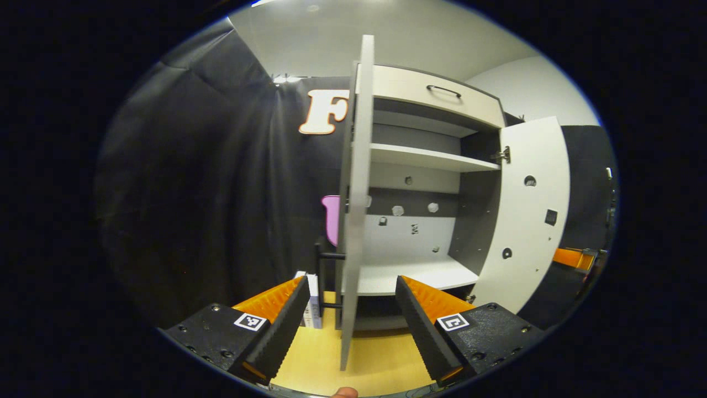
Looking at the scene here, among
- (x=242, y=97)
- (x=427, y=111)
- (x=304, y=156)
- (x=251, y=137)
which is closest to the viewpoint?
(x=427, y=111)

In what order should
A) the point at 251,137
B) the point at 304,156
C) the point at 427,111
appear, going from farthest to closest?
the point at 304,156 → the point at 251,137 → the point at 427,111

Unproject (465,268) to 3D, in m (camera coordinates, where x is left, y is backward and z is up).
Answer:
(-0.436, -0.545, -0.297)

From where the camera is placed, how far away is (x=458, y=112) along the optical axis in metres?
0.368

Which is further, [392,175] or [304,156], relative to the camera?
[304,156]

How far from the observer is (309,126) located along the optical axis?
74.3cm

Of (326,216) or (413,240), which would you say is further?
(326,216)

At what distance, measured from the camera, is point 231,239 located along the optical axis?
1.770 ft

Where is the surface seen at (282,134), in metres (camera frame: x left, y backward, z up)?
(0.341, -0.738, 0.360)

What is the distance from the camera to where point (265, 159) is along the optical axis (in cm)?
72.7

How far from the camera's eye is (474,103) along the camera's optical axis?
1.191ft

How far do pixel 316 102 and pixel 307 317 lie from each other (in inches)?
42.28

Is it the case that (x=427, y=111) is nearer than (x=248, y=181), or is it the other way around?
(x=427, y=111)

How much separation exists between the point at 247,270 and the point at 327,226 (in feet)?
1.453

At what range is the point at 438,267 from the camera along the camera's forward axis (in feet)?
1.905

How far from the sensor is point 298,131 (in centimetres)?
74.3

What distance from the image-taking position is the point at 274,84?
2.151 feet

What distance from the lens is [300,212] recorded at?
79.5 cm

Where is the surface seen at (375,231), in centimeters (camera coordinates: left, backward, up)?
(-8.3, -68.0, -13.6)

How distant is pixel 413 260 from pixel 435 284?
0.204m

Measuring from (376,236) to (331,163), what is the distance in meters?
0.410

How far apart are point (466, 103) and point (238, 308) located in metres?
0.637

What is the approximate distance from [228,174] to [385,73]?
0.607 m
